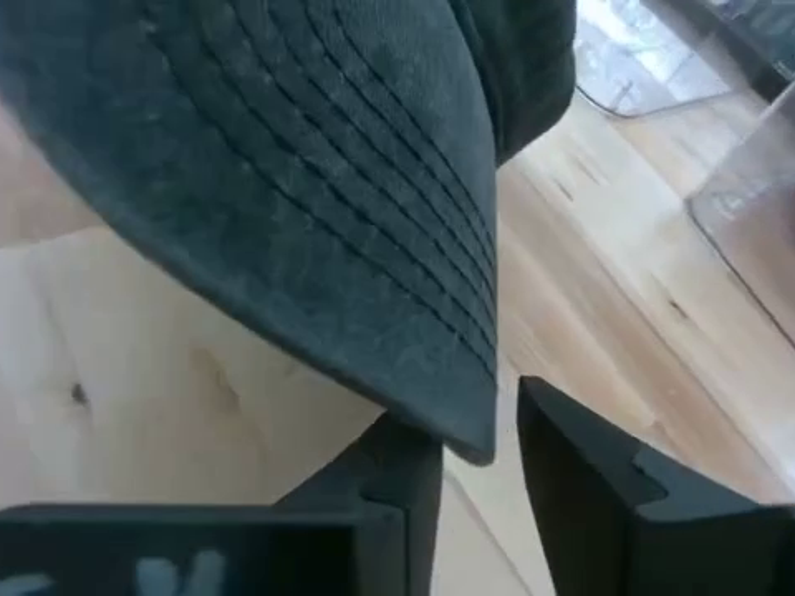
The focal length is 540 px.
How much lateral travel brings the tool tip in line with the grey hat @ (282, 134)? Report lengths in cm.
2.8 centimeters left.

